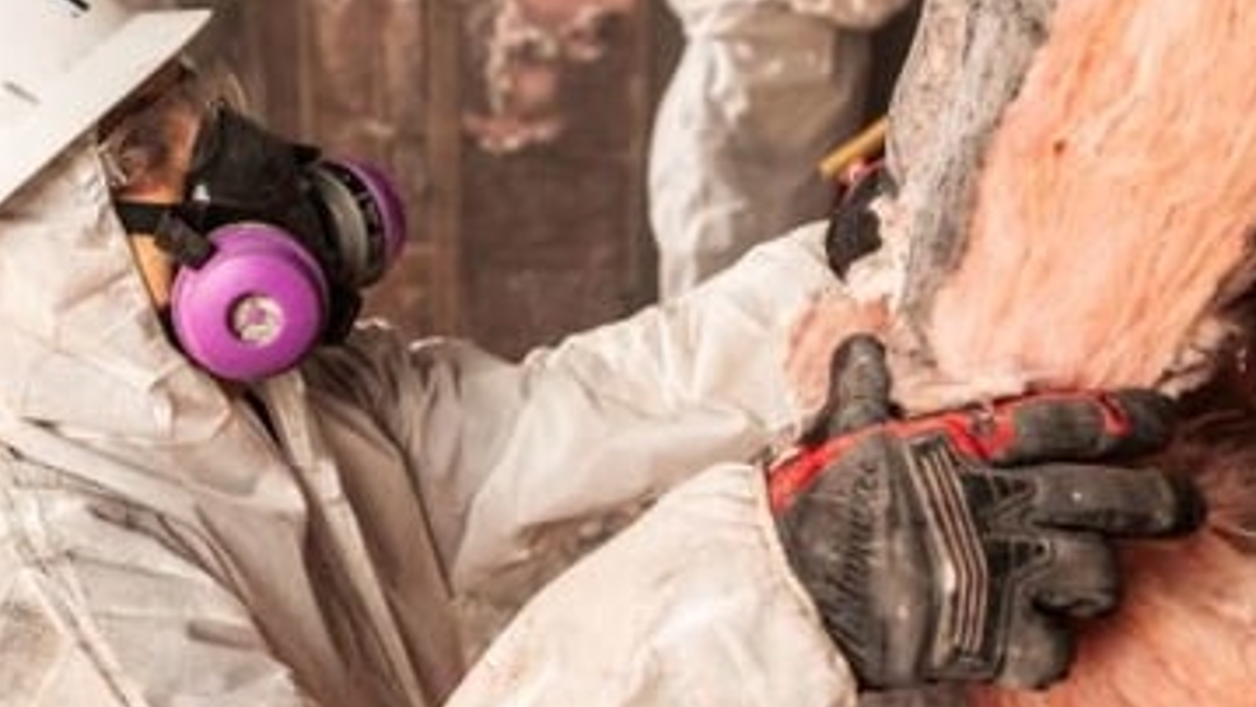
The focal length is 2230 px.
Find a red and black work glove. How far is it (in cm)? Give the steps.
Pixel: (970, 523)
Edge pixels: (785, 544), (1201, 498)
Size in the image = sqrt((1201 - 785)**2 + (544 - 498)**2) = 419 px
Actual size ~ 21.0 cm
Distance = focal length * actual size / size in the image = 2230 * 21.0 / 419 = 111.8 cm
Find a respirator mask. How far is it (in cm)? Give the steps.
Pixel: (267, 246)
Edge pixels: (187, 355), (334, 159)
Size in the image = sqrt((334 - 187)**2 + (355 - 159)**2) = 245 px
Actual size ~ 16.0 cm
Distance = focal length * actual size / size in the image = 2230 * 16.0 / 245 = 145.6 cm
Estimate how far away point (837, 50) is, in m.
3.46
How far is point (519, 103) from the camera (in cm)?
394.2
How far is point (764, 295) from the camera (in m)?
1.59
